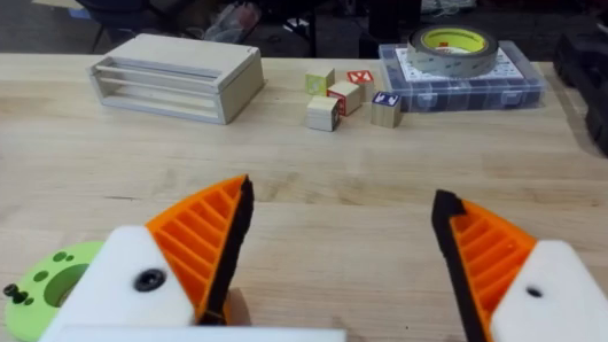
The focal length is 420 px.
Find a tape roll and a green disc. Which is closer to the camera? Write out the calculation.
Tape roll: pixel (464, 54), depth ≈ 50.6 cm
Green disc: pixel (48, 282), depth ≈ 31.4 cm
Compare the depths: 31.4 < 50.6
Answer: green disc
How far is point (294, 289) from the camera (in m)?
0.329
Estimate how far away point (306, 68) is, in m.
0.618
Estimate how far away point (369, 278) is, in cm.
33.6
